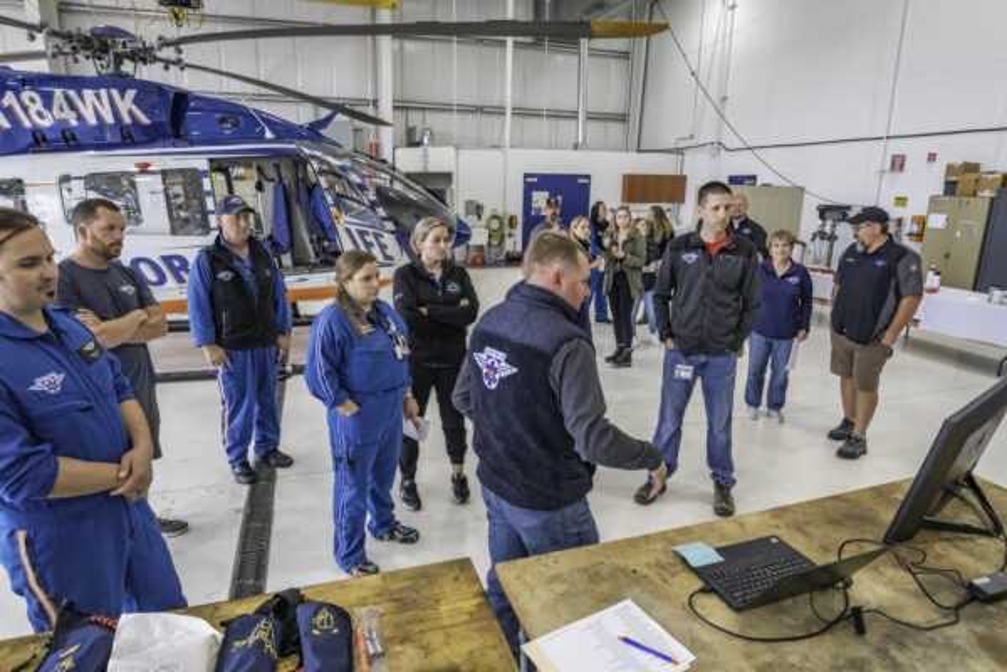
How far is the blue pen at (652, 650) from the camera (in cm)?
125.7
